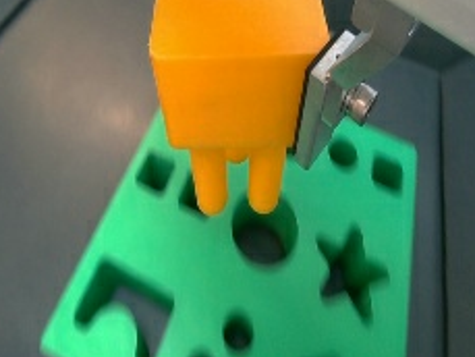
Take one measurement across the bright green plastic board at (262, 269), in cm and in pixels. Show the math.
Actual span ≈ 24.4 cm
Edge pixels: (79, 266), (409, 273)
Span in the image = √((409 - 79)² + (273 - 266)²) = 330 px
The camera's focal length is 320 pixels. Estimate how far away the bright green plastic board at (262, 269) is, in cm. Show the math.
Distance = focal length · actual span / span in the image = 320 · 24.4 / 330 = 23.7 cm
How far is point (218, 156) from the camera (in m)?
0.156
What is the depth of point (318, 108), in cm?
11.2
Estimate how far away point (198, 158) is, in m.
0.156
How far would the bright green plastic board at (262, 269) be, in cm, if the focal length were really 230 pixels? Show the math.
Distance = focal length · actual span / span in the image = 230 · 24.4 / 330 = 17.0 cm
